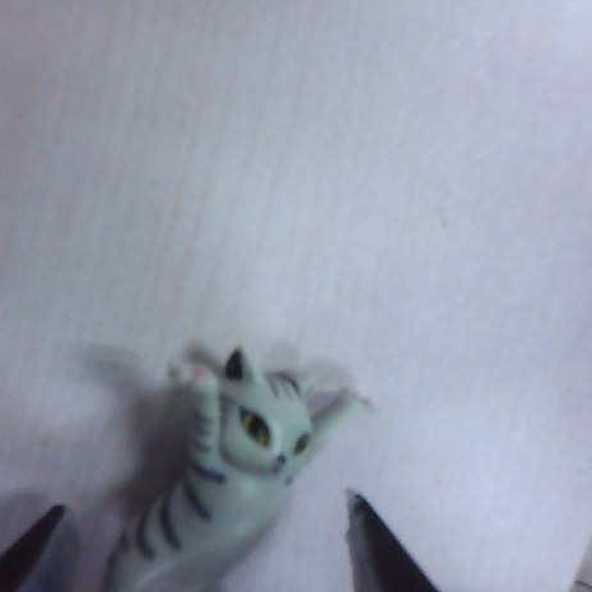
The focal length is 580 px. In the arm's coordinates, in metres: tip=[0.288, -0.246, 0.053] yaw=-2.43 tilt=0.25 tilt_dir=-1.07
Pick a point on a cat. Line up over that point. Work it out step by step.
Cat: pixel (229, 472)
Going straight down, the gripper lands at: (210, 512)
Error right in the image ≈ 0.004 m
Error up in the image ≈ 0.007 m
Image right, in the arm's axes = (cos(yaw), sin(yaw)) = (cos(-2.43), sin(-2.43)) = (-0.757, -0.653)
Image up, in the arm's axes = (-sin(yaw), cos(yaw)) = (0.653, -0.757)
Move = error right · image right + error up · image up = 0.004 · (-0.757, -0.653) + 0.007 · (0.653, -0.757) = (0.002, -0.008) m
Goal = tip + move = (0.288, -0.246) + (0.002, -0.008) = (0.290, -0.254) m
Distance to move = √(0.002² + (-0.008)²) = 0.008 m
Lined up before the move (within 0.02 m)? 0.008 < 0.02, so yes
